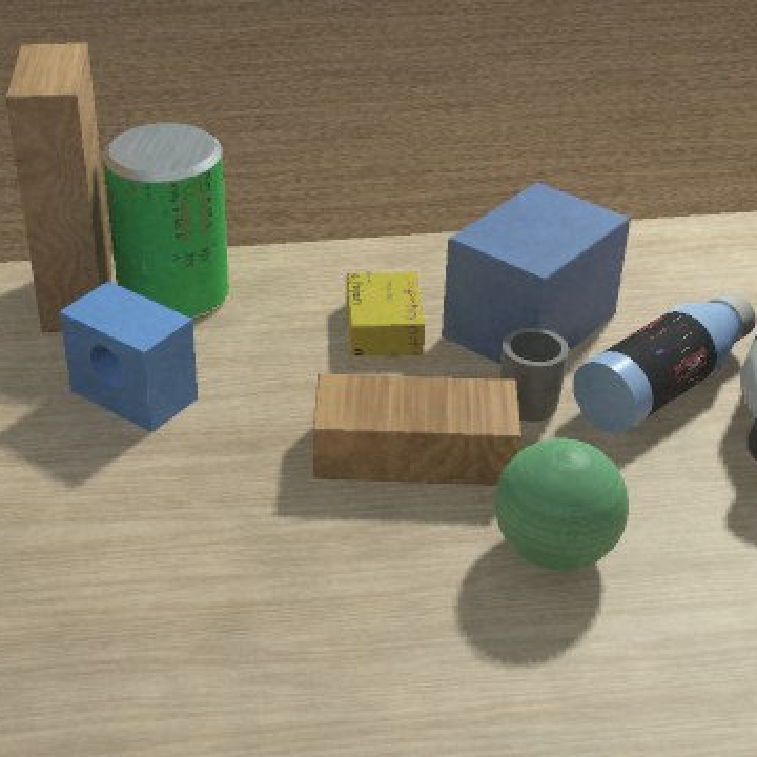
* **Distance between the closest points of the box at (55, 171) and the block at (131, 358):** 33 millimeters
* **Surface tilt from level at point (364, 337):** 89 degrees
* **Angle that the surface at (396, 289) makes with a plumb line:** 90 degrees
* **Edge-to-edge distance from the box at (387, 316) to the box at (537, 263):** 13 millimeters
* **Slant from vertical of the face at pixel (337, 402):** 90 degrees
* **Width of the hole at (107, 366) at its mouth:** 27 millimeters
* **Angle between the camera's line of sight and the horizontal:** 37 degrees
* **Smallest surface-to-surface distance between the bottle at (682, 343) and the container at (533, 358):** 5 millimeters
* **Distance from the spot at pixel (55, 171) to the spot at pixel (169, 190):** 68 millimeters
